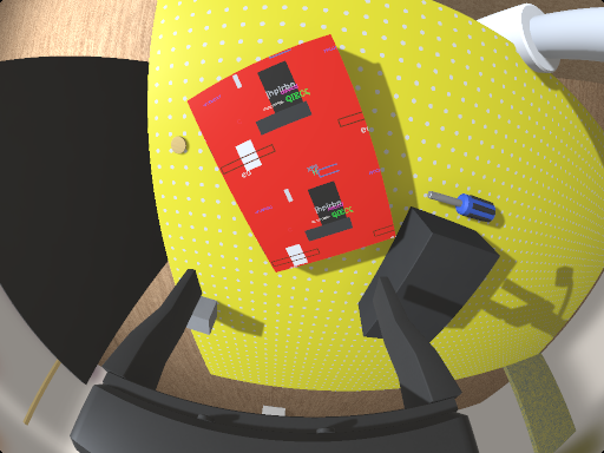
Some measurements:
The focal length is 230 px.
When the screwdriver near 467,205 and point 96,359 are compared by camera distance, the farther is point 96,359.
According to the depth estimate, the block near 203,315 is 29 centimeters from the camera.
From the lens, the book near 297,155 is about 19 centimeters away.
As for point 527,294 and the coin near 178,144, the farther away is point 527,294.
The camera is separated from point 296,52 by 15 centimeters.
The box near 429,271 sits 20 centimeters from the camera.
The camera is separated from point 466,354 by 40 centimeters.
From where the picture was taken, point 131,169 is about 55 centimeters away.
